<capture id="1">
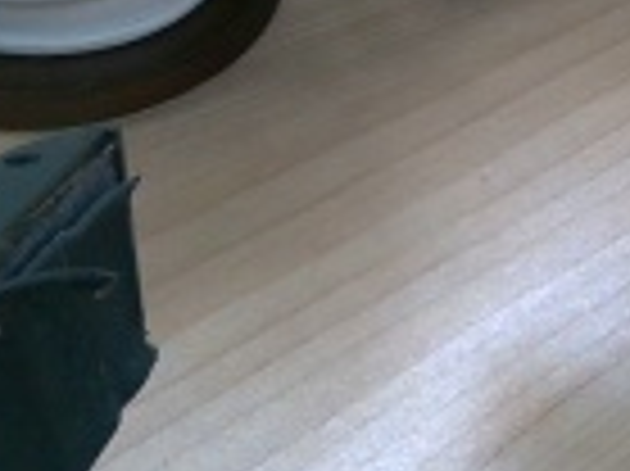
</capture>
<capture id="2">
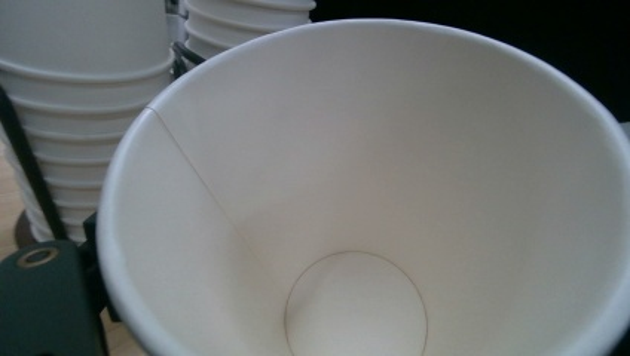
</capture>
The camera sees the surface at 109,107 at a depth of 15.5 cm.
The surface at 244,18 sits 19.2 cm from the camera.
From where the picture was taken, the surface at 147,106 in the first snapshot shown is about 21.8 cm away.
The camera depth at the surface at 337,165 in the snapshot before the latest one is 21.0 cm.
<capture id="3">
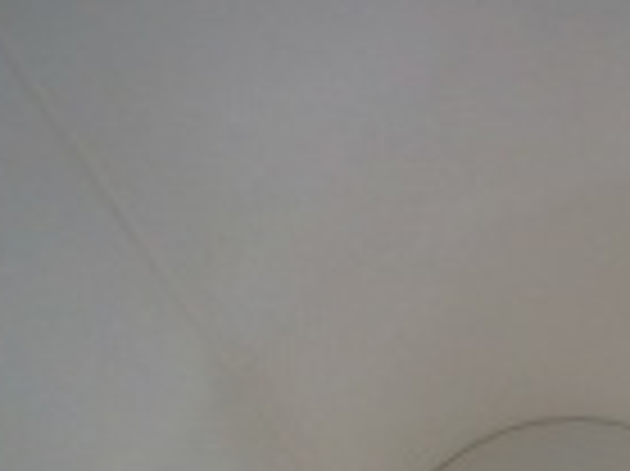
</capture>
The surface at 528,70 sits 10.1 cm from the camera.
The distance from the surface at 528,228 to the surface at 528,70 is 2.2 cm.
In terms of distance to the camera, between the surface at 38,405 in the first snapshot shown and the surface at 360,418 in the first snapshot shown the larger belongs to the surface at 360,418 in the first snapshot shown.
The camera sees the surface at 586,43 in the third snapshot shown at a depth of 9.8 cm.
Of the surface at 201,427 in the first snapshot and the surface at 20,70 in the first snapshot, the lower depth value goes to the surface at 201,427 in the first snapshot.
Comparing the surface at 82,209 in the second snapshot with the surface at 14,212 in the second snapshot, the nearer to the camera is the surface at 82,209 in the second snapshot.
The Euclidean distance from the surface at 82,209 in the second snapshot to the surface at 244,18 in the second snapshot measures 14.4 cm.
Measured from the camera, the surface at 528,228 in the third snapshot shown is 11.5 cm away.
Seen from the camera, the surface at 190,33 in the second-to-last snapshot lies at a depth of 20.4 cm.
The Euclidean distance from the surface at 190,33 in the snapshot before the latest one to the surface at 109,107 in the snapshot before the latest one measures 7.9 cm.
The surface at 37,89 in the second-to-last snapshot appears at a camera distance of 14.0 cm.
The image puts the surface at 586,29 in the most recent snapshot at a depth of 9.7 cm.
